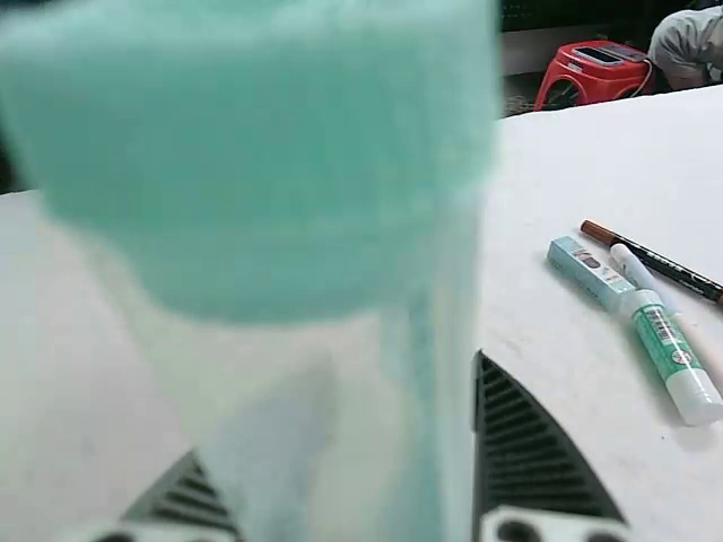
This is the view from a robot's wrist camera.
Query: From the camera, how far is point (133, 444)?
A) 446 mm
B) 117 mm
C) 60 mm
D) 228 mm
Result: D
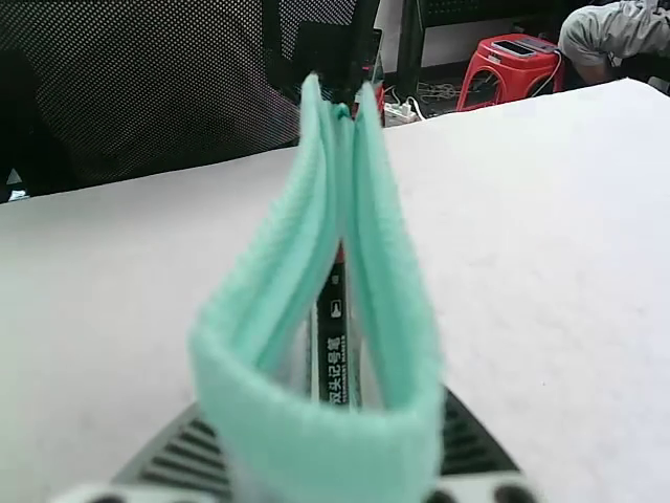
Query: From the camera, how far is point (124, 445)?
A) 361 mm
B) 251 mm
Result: B
